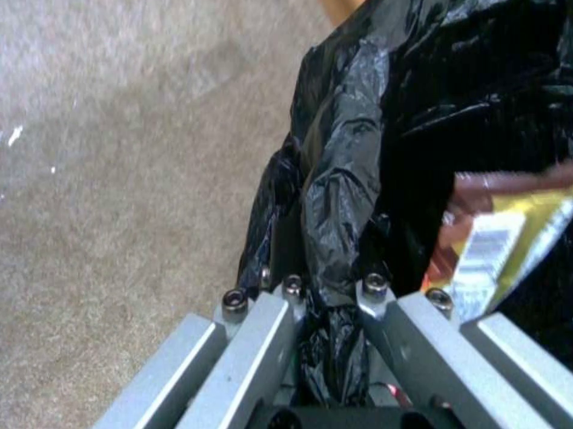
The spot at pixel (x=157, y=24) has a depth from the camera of 404 mm.
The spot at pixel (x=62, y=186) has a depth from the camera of 313 mm.
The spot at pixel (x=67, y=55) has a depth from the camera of 343 mm.
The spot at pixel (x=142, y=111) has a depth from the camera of 368 mm.
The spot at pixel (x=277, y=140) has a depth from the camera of 448 mm.
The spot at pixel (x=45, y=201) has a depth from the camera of 303 mm.
